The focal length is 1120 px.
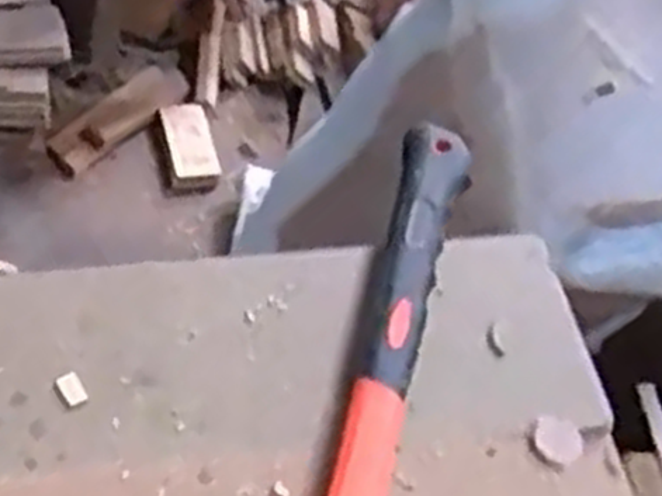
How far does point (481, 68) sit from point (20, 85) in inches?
24.15

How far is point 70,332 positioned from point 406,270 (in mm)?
145

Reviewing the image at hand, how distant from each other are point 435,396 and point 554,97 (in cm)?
53.0

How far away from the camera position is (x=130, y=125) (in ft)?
5.152

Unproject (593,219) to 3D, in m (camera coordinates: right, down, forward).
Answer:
(0.202, -0.019, 0.981)

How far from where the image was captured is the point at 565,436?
1.585ft

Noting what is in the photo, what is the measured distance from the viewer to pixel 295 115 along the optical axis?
5.547 ft

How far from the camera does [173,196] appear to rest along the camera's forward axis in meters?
1.517

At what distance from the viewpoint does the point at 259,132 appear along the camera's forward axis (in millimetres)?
1583

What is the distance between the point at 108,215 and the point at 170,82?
252 millimetres

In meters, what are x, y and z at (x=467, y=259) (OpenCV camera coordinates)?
(0.056, 0.006, 0.514)

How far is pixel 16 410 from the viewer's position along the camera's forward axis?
42.2 centimetres

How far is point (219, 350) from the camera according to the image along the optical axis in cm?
46.6

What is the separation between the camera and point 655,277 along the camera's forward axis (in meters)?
1.048

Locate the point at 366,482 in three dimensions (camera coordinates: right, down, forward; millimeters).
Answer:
(13, 90, 437)

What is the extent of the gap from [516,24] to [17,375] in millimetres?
661

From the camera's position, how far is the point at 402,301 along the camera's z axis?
481mm
